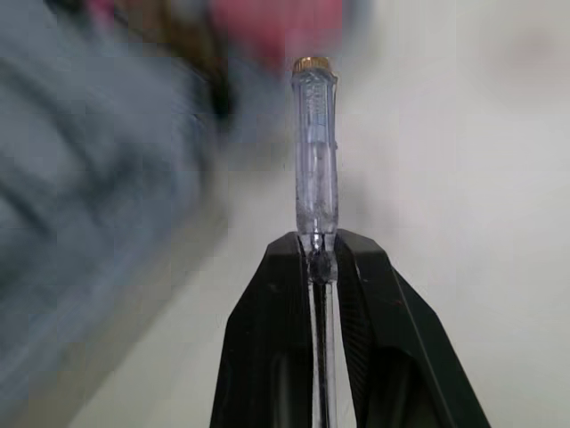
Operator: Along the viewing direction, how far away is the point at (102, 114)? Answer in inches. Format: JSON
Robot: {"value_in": 5.7}
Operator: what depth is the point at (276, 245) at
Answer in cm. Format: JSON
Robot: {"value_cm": 8.6}
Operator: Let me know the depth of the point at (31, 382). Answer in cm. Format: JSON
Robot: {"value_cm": 11.3}
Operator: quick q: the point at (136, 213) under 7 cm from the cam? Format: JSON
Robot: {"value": false}
